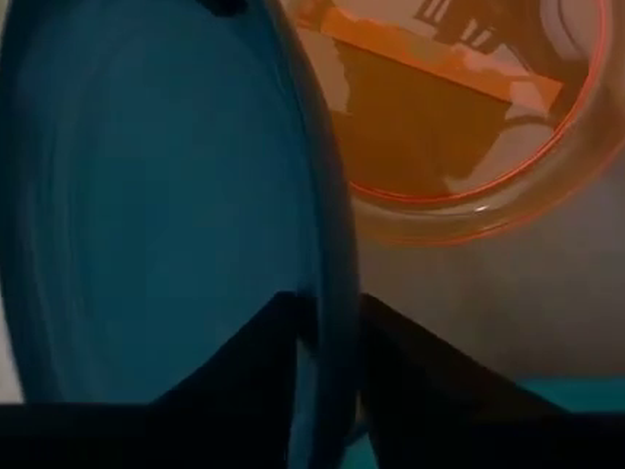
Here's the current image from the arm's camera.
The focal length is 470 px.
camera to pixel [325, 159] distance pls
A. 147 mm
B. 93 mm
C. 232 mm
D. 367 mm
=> B
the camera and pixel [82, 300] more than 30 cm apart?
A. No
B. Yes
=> A
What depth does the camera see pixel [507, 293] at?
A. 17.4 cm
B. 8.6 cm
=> A
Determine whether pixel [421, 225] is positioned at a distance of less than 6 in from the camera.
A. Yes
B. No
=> B
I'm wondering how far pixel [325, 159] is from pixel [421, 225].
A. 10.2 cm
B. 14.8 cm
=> A
